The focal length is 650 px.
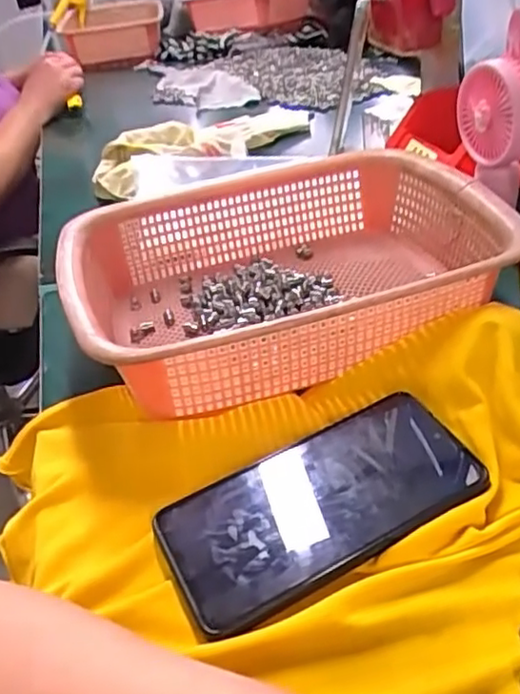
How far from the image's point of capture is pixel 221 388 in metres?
0.39

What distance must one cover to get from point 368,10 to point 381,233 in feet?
0.83

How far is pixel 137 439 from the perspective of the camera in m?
0.40

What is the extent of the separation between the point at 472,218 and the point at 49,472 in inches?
13.18

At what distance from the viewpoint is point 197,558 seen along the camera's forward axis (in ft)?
1.03

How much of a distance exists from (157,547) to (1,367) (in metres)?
0.88

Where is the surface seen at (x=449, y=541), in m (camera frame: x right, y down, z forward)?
(0.092, 0.094, 0.311)

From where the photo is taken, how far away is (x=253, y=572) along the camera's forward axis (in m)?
0.30

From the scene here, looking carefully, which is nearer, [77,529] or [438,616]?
[438,616]

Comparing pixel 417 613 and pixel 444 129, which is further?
pixel 444 129

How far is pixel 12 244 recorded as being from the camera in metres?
0.98

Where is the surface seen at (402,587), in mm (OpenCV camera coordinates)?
(66, 112, 298)

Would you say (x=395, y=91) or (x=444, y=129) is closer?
(x=444, y=129)

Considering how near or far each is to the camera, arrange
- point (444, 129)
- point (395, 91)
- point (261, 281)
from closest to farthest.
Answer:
point (261, 281), point (444, 129), point (395, 91)

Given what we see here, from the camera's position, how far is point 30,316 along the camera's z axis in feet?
3.66

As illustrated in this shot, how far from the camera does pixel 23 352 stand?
44.28 inches

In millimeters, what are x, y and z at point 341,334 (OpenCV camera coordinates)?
(48, -8, 386)

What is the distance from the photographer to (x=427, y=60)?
66.4cm

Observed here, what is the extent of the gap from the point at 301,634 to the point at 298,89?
0.95 metres

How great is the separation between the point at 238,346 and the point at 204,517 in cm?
9.6

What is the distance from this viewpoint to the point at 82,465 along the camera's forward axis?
38.2cm

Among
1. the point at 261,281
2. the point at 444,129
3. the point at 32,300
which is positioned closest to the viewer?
the point at 261,281

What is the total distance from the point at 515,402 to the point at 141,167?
0.49 m
